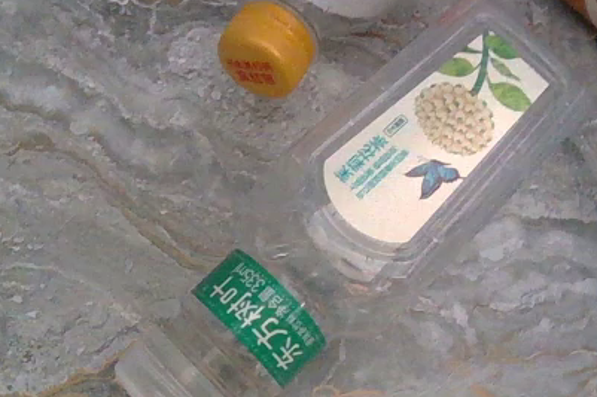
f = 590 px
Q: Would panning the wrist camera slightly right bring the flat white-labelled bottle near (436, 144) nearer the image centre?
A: Yes.
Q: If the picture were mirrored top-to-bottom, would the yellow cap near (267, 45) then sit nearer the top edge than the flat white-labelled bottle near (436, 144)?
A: No.
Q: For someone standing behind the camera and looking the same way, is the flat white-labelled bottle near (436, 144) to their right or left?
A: Right.
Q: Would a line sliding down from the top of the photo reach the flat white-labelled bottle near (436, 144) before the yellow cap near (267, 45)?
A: No.
